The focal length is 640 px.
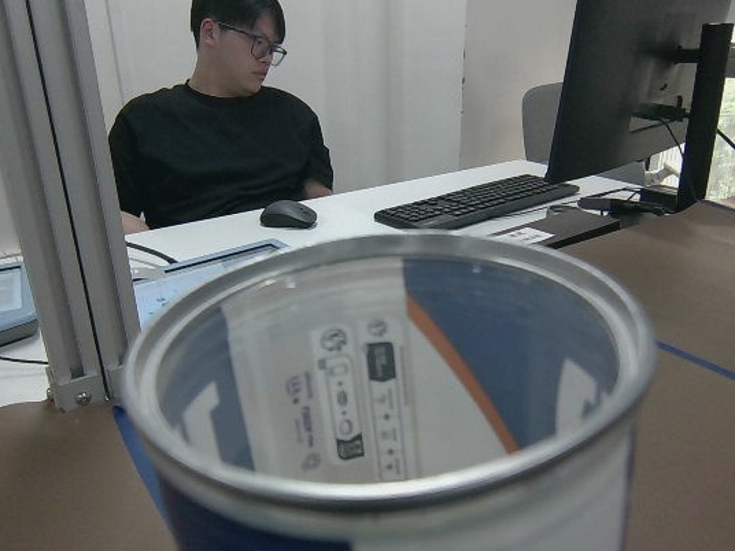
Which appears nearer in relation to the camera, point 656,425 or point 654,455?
point 654,455

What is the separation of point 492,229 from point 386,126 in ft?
4.85

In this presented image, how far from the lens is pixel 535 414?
7.15 inches

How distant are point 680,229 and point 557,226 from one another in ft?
0.58

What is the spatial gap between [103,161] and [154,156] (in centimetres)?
104.2

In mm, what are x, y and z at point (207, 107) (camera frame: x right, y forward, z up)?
(-362, 1451, 381)

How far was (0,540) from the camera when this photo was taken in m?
0.33

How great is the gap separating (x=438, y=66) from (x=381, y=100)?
0.29 m

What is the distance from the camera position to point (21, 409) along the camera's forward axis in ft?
1.45

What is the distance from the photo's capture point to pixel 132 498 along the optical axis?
1.185ft

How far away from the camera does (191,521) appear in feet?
0.36

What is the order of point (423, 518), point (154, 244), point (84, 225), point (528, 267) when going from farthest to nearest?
1. point (154, 244)
2. point (84, 225)
3. point (528, 267)
4. point (423, 518)

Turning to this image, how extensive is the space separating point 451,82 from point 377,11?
39.6 cm

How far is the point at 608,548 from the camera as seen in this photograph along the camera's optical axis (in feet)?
0.45

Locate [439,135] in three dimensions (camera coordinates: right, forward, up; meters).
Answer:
(0.261, 2.335, 0.509)

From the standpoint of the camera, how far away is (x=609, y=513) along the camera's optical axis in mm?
134

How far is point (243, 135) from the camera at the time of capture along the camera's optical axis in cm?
147.6

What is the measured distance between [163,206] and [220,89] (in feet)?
0.96

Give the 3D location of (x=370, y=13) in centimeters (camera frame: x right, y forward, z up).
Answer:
(1.2, 232.3, 94.3)

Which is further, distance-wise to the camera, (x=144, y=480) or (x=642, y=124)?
(x=642, y=124)

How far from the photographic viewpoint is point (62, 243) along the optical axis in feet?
1.32

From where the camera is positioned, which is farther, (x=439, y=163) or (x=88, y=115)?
(x=439, y=163)

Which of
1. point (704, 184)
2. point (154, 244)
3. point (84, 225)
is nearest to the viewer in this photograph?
point (84, 225)
